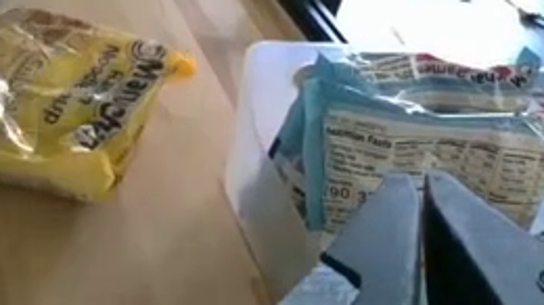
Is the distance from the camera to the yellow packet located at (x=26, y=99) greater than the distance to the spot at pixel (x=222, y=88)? no
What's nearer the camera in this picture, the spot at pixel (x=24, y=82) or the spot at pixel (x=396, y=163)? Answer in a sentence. Comparing the spot at pixel (x=24, y=82) and the spot at pixel (x=396, y=163), the smaller distance from the camera belongs to the spot at pixel (x=396, y=163).
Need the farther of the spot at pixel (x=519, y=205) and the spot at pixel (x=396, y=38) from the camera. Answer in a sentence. Comparing the spot at pixel (x=396, y=38) and the spot at pixel (x=519, y=205), the more distant object is the spot at pixel (x=396, y=38).
